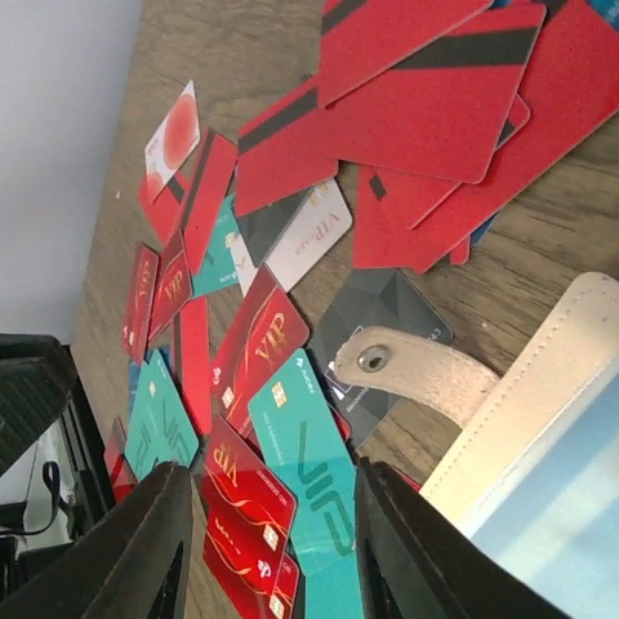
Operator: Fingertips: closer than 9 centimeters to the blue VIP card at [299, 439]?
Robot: No
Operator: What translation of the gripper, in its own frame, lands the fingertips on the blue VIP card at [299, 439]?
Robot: Right: 1.3 centimeters; down: 7.8 centimeters; forward: 11.0 centimeters
